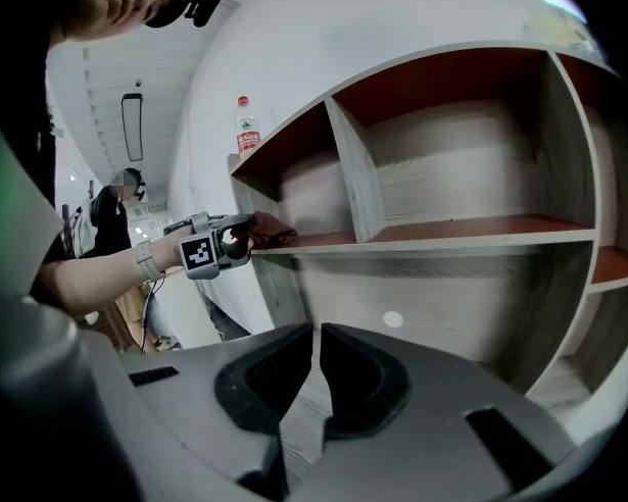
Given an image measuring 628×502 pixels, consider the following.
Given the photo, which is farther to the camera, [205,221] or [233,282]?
[233,282]

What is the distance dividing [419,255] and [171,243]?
1.424 ft

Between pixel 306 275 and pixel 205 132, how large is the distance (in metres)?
1.06

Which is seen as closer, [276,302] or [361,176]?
[361,176]

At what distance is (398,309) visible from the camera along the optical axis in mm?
324

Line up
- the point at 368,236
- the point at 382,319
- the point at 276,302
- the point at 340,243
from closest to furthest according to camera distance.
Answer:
the point at 368,236 < the point at 340,243 < the point at 382,319 < the point at 276,302

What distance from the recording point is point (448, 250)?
0.23m

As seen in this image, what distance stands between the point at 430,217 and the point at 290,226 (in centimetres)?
35.7

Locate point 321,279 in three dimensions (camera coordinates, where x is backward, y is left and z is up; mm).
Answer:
(-447, -21, -82)

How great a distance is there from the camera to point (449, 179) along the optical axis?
19.7cm

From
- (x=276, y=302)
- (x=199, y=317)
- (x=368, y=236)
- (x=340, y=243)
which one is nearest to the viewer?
(x=368, y=236)

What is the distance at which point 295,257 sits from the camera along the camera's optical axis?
1.596ft

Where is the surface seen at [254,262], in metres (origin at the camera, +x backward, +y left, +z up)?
(-0.403, 0.160, -0.032)

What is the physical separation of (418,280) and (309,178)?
13.53 inches

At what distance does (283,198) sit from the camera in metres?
0.45

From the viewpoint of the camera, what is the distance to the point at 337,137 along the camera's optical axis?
0.17 metres

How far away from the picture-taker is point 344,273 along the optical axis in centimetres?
39.0

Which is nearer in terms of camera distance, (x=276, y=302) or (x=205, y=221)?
(x=205, y=221)

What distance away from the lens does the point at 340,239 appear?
0.843 feet

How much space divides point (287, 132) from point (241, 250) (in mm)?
230

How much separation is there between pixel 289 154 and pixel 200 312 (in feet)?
4.01

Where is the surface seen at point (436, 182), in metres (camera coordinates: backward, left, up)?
(-0.213, -0.212, 0.119)

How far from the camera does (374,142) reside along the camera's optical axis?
0.836 feet
